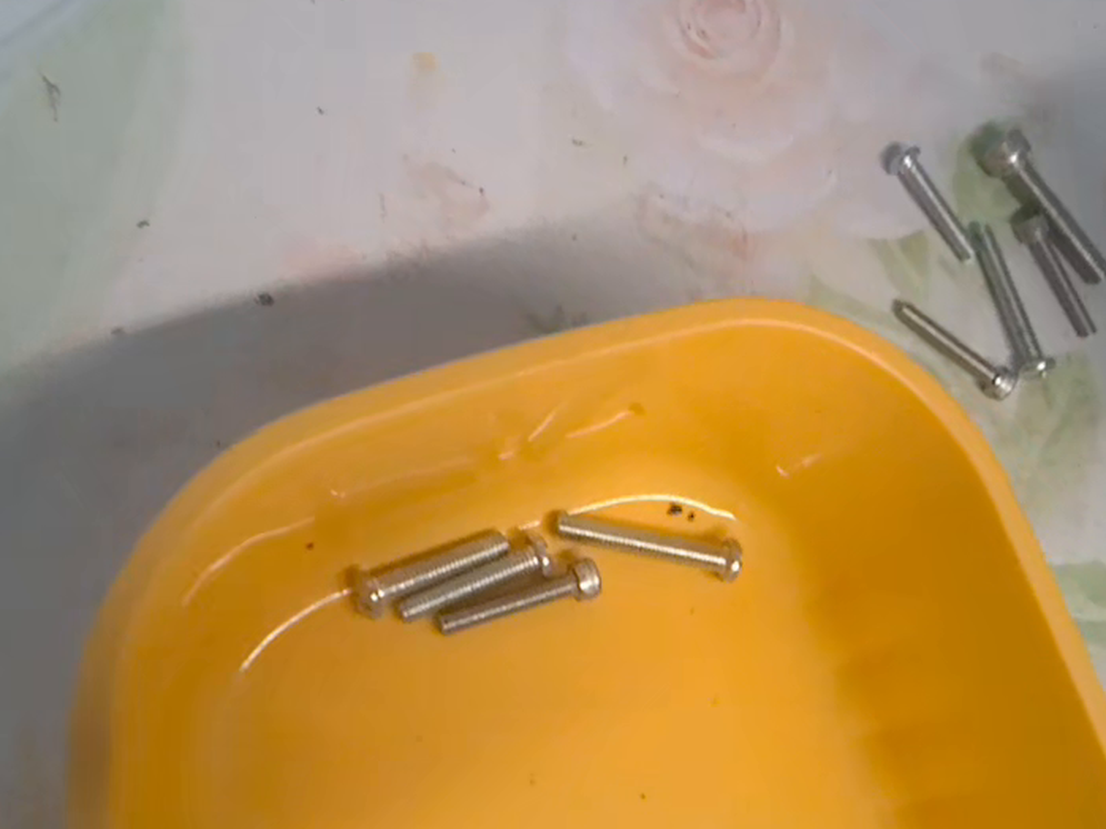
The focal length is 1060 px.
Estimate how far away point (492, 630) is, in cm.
22.3
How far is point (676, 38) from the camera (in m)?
0.29
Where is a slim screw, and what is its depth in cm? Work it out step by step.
Position in the image: (571, 584)
Endpoints: (440, 614), (598, 574)
Apparent size = sqrt((598 - 440)**2 + (614 - 574)**2) = 163 px
True size ~ 3.4 cm
Distance from the camera = focal length * true size / apparent size = 1060 * 3.4 / 163 = 22.1 cm
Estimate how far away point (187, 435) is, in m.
0.22
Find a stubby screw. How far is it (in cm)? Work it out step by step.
Position in the image: (1003, 378)
Endpoints: (894, 312), (1013, 391)
Apparent size = sqrt((1013 - 894)**2 + (391 - 312)**2) = 143 px
True size ~ 3.7 cm
Distance from the camera = focal length * true size / apparent size = 1060 * 3.7 / 143 = 27.4 cm
